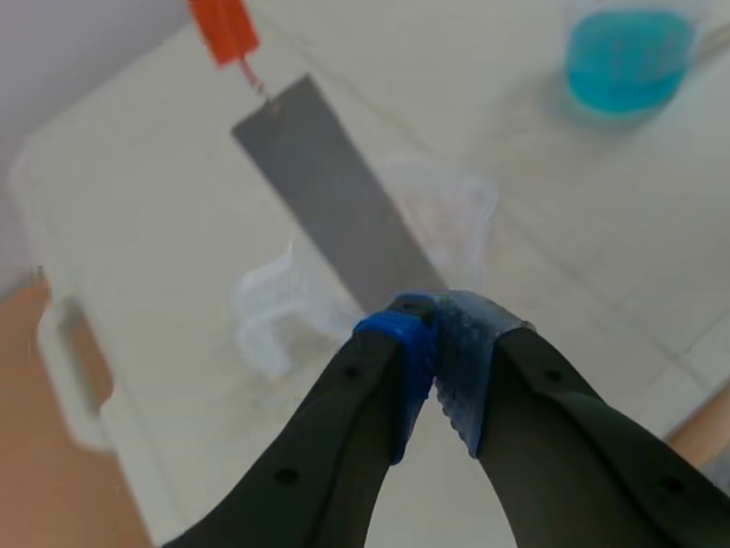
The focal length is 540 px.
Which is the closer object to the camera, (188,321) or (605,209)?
(605,209)

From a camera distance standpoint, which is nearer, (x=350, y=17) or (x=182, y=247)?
(x=182, y=247)

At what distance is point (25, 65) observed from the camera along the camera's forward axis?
0.613 metres

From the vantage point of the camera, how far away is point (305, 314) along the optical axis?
24.3cm

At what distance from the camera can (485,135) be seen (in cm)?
35.9

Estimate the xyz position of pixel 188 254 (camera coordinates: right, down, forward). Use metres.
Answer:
(-0.122, -0.013, 0.380)

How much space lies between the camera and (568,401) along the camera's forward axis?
71mm

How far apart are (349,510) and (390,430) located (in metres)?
0.024

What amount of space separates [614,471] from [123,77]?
562 millimetres

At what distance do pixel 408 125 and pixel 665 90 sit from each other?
165 millimetres

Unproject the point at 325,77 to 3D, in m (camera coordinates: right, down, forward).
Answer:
(-0.030, -0.154, 0.434)

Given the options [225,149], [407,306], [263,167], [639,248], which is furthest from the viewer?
[225,149]

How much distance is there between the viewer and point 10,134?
2.106ft

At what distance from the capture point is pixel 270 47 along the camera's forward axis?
476mm

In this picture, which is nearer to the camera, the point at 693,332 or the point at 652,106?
the point at 693,332

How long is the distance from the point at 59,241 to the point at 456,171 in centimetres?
30.4

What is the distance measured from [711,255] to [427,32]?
271mm

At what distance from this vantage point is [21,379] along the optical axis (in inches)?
25.66

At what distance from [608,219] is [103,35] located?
60.1cm

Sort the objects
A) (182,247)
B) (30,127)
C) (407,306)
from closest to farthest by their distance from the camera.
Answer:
(407,306) < (182,247) < (30,127)

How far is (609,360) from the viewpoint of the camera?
0.860ft

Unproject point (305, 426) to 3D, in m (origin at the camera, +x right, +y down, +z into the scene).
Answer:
(-0.008, 0.019, 0.068)

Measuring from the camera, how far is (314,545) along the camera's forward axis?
51mm
